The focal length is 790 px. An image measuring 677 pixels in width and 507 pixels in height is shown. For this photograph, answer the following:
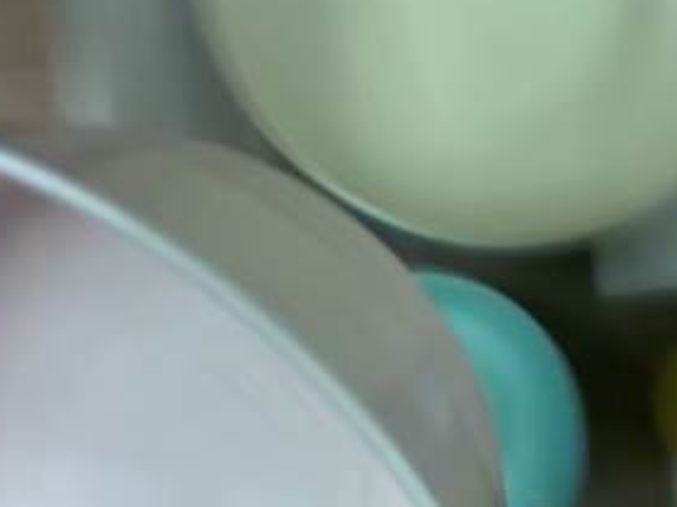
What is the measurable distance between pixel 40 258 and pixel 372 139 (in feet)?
0.64

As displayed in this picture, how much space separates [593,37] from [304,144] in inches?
4.91

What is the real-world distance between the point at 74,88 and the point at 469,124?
16.5 cm

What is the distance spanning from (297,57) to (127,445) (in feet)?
0.67

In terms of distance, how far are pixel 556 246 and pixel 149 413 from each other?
9.47 inches

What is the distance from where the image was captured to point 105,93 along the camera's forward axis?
35.4cm

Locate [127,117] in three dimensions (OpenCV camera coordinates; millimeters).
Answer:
(-84, -56, 353)

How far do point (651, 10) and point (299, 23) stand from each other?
136mm

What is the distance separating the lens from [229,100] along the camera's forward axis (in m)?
0.35

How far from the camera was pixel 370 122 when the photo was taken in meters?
0.31

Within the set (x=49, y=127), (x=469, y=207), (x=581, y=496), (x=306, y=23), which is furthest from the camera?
(x=49, y=127)

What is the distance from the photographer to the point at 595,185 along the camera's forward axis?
0.903ft

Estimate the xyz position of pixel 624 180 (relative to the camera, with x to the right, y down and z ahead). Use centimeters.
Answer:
(10.2, -2.6, 26.8)

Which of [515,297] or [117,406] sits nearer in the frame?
[117,406]

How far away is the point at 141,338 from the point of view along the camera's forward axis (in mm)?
122

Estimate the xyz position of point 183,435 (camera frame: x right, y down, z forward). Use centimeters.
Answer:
(-2.2, 2.7, 12.5)

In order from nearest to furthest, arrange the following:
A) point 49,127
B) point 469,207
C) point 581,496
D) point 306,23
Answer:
point 469,207 → point 306,23 → point 581,496 → point 49,127

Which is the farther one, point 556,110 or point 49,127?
point 49,127

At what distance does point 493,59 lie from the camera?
1.019 feet

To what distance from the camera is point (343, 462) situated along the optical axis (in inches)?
4.72

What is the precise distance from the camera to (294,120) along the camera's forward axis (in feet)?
0.95

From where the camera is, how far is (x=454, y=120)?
0.31m

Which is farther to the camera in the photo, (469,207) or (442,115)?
(442,115)
